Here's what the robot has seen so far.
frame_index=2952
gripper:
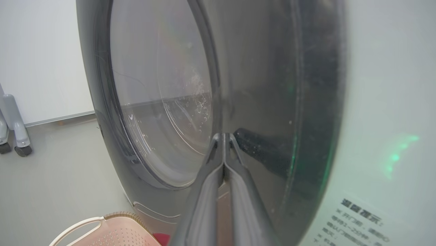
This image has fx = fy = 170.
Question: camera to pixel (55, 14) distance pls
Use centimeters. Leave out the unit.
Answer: 73.0

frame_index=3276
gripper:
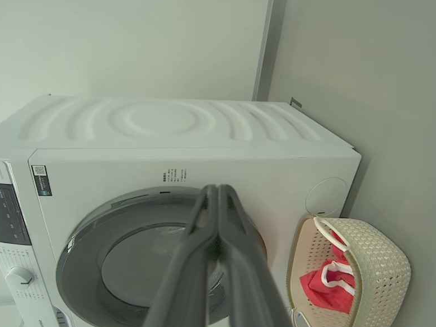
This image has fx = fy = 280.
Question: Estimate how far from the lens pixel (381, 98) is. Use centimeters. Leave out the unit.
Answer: 62.3

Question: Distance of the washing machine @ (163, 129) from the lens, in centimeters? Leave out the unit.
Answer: 66.9

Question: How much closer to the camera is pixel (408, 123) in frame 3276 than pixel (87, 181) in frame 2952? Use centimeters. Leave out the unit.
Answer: 11.9

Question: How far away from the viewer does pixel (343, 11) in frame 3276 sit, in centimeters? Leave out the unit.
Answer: 74.9

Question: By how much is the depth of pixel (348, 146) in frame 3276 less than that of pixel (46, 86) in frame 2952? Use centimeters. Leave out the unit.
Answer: 11.9

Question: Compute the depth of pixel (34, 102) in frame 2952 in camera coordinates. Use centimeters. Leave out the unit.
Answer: 76.0

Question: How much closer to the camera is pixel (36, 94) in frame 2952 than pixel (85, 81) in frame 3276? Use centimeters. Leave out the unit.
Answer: 26.9

